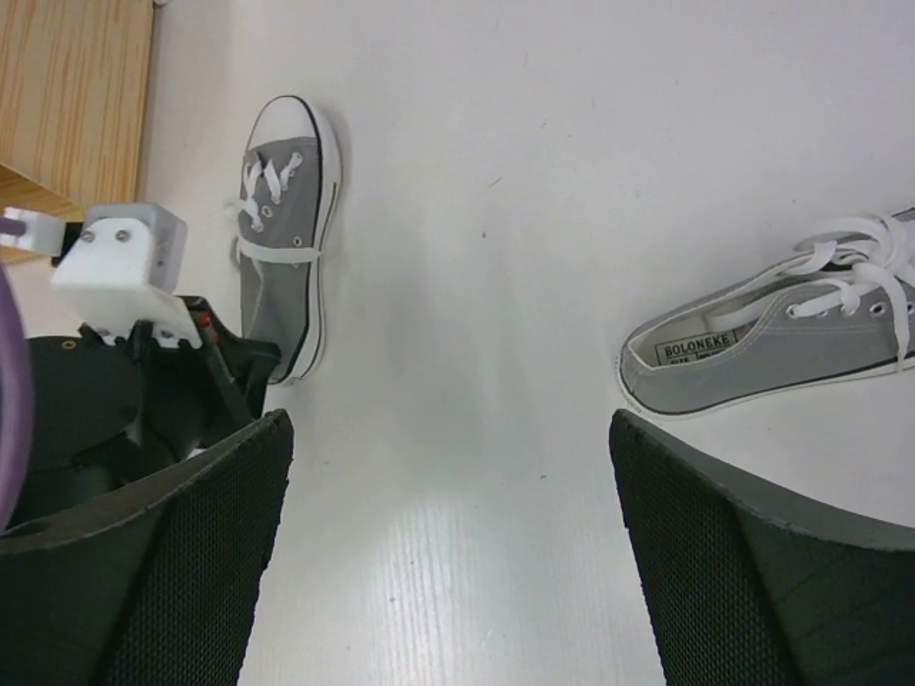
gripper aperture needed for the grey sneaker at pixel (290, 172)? About 66 mm.
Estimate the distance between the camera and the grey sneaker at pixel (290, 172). About 464 mm.
